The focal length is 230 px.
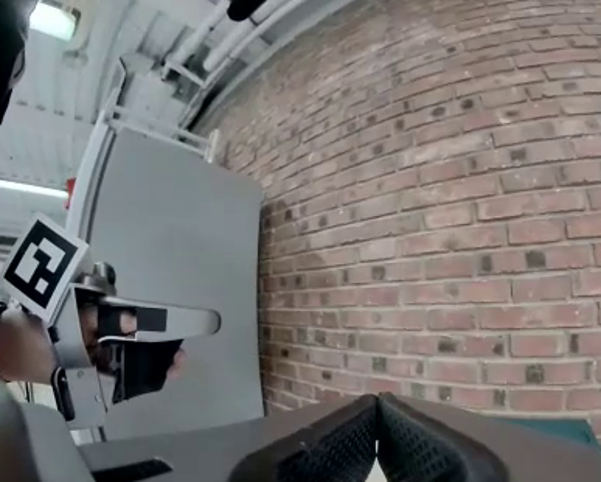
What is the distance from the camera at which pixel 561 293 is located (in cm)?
26.5

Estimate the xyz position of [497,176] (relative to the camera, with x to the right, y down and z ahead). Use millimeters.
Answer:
(430, -168, 408)

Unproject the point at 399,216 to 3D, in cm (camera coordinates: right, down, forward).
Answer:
(24.9, -6.8, 56.7)

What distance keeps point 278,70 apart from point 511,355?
5.434 ft

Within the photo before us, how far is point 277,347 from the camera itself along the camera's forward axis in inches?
32.43

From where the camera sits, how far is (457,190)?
0.47m

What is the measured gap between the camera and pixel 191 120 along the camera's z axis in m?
2.10

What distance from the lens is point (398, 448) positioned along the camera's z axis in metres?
0.07

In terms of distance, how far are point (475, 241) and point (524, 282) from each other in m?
0.14

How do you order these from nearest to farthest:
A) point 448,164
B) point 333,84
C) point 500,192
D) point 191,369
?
point 500,192 → point 448,164 → point 191,369 → point 333,84

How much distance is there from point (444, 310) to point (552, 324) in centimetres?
23.7

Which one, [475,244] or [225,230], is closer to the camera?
[475,244]

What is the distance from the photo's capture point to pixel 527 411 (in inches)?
9.82

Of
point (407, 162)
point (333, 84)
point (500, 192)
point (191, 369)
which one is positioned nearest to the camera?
point (500, 192)

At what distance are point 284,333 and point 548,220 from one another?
838 millimetres

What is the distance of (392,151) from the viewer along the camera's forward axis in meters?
0.62

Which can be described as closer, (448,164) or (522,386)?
(522,386)

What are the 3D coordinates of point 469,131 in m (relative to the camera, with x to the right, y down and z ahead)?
(0.400, -0.298, 0.472)

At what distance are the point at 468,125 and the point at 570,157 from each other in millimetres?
264

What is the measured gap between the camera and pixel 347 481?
66mm

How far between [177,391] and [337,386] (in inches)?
18.17

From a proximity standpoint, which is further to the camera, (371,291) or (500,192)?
(371,291)

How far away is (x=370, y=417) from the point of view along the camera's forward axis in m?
0.08
